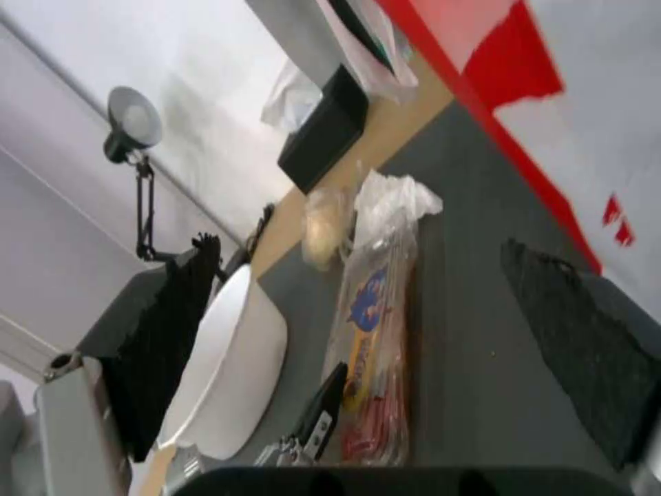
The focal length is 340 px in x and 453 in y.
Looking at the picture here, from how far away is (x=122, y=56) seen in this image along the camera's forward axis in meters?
0.90

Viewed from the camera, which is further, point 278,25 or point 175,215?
point 175,215

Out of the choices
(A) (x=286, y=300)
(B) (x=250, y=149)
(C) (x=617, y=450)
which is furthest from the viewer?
(B) (x=250, y=149)

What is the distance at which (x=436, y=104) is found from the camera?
0.51 m

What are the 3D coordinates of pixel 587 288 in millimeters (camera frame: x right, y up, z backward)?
(65, -8, -84)

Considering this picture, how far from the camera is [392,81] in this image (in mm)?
232

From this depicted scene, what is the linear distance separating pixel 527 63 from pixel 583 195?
5.6 centimetres

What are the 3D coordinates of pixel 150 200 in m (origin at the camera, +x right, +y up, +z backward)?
(-0.503, 0.096, -0.923)

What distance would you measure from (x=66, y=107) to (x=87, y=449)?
1272 mm

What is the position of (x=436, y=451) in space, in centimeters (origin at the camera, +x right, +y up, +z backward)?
(7.7, -11.3, -24.7)

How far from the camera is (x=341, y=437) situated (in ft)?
0.95

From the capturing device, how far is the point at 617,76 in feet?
0.38

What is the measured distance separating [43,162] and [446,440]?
4.709ft

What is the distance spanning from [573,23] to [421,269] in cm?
25.3

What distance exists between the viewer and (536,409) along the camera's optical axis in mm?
209

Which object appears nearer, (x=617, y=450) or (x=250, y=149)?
(x=617, y=450)

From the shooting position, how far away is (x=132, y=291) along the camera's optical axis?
8.6 centimetres

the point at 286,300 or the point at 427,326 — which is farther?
the point at 286,300

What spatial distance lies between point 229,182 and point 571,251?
985mm

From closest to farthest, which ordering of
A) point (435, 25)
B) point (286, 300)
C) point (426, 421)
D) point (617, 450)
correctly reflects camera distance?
1. point (617, 450)
2. point (435, 25)
3. point (426, 421)
4. point (286, 300)

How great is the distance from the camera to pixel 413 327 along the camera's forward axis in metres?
0.32

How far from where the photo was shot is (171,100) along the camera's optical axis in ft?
3.10

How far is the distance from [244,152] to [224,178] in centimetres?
12.0
